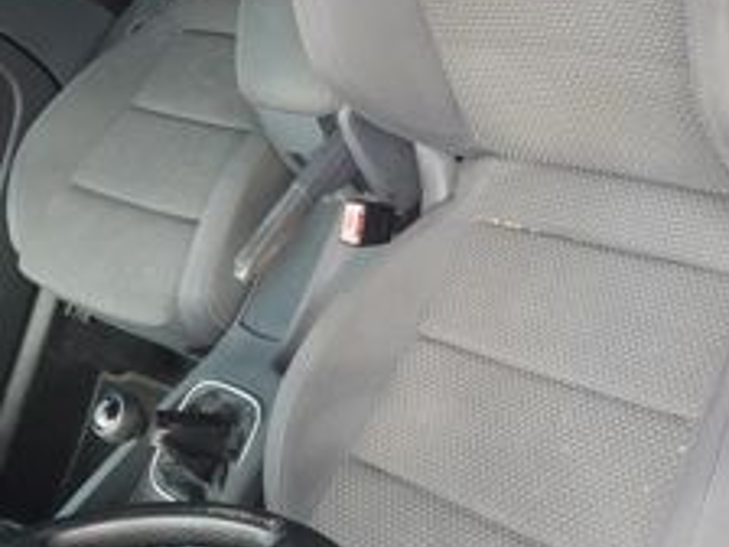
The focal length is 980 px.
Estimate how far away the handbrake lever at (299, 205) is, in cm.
113.3
